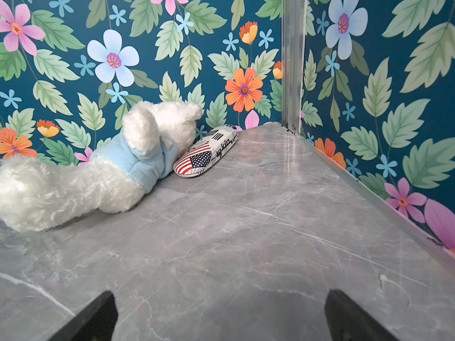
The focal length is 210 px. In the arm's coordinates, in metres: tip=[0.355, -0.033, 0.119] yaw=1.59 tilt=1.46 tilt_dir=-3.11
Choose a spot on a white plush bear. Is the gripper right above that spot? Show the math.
White plush bear: pixel (38, 193)
Spot straight below the gripper: below the image
Gap right in the image ≈ -0.174 m
Gap up in the image ≈ 0.113 m
Image right, in the arm's axes = (cos(yaw), sin(yaw)) = (cos(1.59), sin(1.59)) = (-0.019, 1.000)
Image up, in the arm's axes = (-sin(yaw), cos(yaw)) = (-1.000, -0.019)
Move = gap right × image right + gap up × image up = -0.174 × (-0.019, 1.000) + 0.113 × (-1.000, -0.019) = (-0.110, -0.176) m
New position = tip + move = (0.355, -0.033) + (-0.110, -0.176) = (0.245, -0.209) m
Distance to move = √((-0.110)² + (-0.176)²) = 0.208 m
Lined up (within 0.02 m)? 0.208 ≥ 0.02, so no
